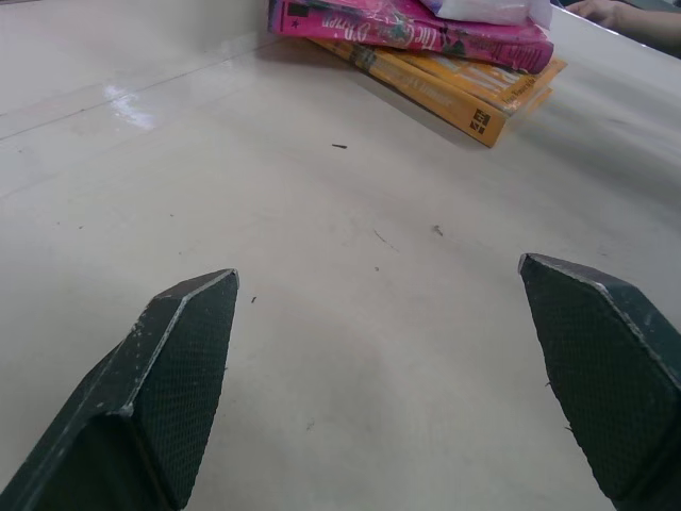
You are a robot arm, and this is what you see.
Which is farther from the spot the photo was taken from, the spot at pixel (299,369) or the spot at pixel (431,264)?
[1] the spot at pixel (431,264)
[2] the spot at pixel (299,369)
1

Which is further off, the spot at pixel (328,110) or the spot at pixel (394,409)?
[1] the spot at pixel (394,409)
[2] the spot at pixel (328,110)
2

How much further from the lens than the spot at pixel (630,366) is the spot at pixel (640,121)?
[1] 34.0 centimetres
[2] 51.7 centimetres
1

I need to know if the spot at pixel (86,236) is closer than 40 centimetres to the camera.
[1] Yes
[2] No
1

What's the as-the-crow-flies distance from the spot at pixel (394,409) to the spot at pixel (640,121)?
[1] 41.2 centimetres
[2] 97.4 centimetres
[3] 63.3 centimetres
1

